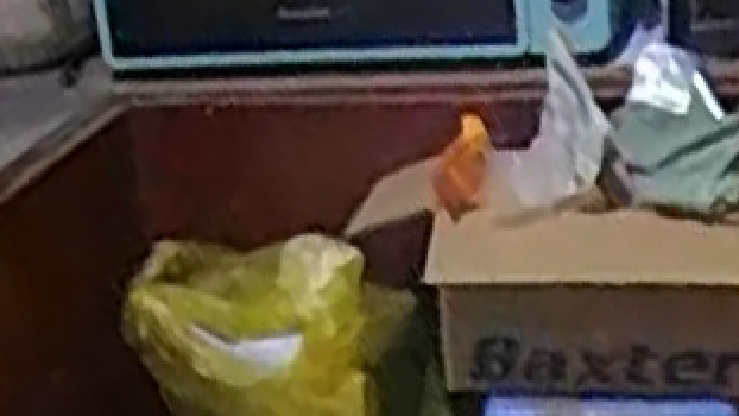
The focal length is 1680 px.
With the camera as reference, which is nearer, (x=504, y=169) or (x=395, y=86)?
(x=504, y=169)

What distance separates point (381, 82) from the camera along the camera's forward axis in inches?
73.17

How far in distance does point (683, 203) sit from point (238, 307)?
56.3 centimetres

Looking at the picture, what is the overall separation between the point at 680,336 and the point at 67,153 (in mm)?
720

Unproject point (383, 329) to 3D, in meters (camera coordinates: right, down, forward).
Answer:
(0.015, 0.128, 1.768)

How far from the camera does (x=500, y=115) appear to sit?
1.737 m

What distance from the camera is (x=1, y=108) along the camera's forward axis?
7.330ft

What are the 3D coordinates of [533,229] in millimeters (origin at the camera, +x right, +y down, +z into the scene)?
(163, 21, 1663)

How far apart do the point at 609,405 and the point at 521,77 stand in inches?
14.65

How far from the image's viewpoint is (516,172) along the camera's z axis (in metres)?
1.690

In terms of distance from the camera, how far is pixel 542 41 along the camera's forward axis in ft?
6.010

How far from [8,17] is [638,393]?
0.945m

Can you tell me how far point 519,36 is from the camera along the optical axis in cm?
189.6

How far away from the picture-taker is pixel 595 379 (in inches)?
68.93

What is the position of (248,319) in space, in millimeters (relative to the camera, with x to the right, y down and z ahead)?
(-141, 130, 1952)

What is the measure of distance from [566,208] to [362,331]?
0.833ft

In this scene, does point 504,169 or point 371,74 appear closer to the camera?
point 504,169

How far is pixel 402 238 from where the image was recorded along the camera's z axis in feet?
5.759

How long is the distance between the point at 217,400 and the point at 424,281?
0.960ft

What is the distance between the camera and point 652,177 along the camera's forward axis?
1.671 m

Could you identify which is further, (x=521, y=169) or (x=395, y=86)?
(x=395, y=86)
